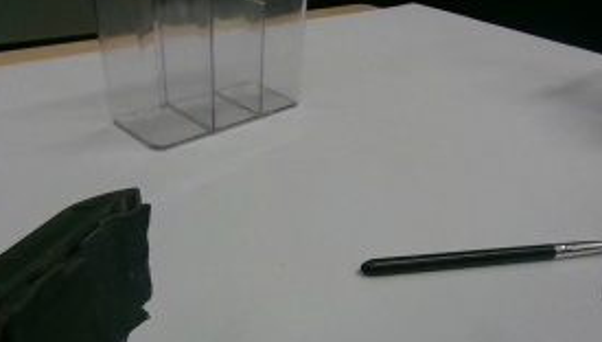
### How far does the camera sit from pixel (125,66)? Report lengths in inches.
about 11.3 inches

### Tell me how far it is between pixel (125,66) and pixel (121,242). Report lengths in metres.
about 0.234 metres

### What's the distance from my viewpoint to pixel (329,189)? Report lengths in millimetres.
about 275 millimetres

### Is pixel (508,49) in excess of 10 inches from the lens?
yes

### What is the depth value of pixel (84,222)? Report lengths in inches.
about 2.8 inches

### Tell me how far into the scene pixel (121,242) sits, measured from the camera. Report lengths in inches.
about 3.1 inches

